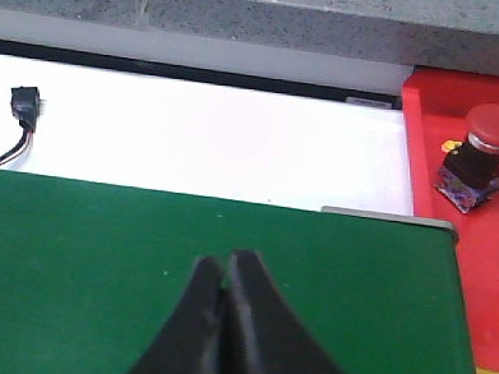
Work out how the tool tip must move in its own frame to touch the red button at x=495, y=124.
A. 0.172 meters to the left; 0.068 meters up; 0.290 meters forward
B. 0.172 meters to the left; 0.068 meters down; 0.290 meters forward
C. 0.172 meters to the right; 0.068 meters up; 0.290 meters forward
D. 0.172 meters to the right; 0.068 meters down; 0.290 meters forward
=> D
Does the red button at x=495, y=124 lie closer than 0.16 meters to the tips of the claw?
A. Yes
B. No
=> B
